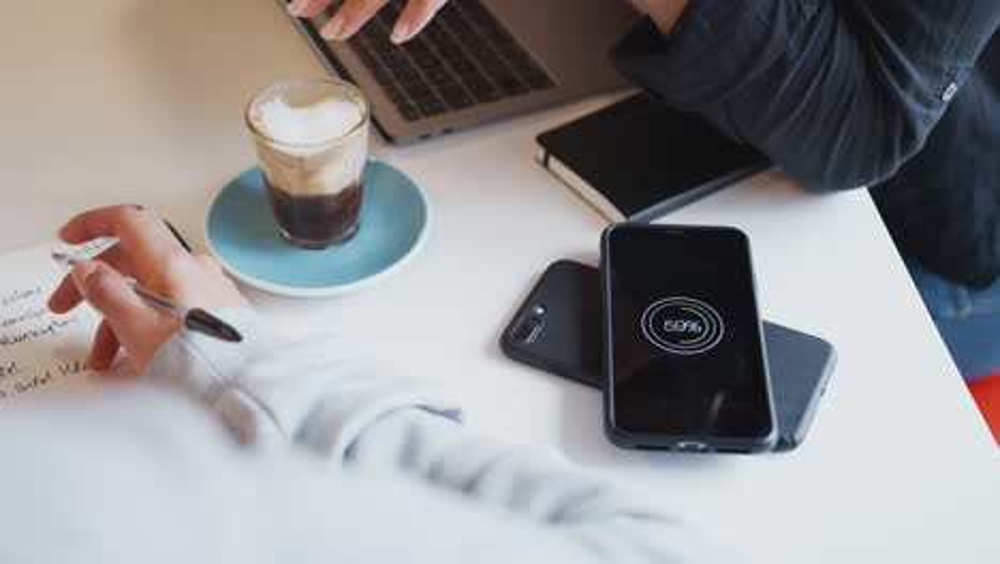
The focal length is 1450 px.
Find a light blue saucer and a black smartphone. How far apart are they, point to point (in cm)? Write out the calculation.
Light blue saucer: pixel (332, 263), depth ≈ 77.8 cm
Black smartphone: pixel (577, 347), depth ≈ 73.5 cm
Offset across the image ≈ 13.7 cm
Depth offset = 77.8 − 73.5 = 4.3 cm
Distance = √(offset across the image² + depth offset²) = √(13.7² + 4.3²) = 14.4 cm
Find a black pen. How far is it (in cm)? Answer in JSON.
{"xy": [174, 308], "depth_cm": 68.0}
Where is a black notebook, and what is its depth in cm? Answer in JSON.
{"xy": [644, 159], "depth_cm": 83.3}
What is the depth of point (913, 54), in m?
0.804
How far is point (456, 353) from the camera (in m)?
0.741
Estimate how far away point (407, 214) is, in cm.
80.7
